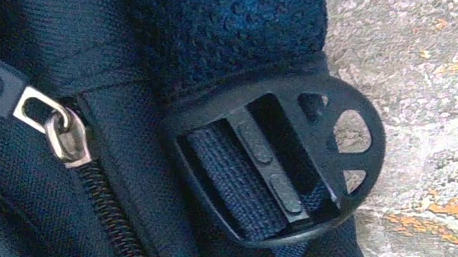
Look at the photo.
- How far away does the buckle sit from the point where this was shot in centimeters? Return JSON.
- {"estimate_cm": 7.5}
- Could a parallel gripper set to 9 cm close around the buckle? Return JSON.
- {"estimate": true}
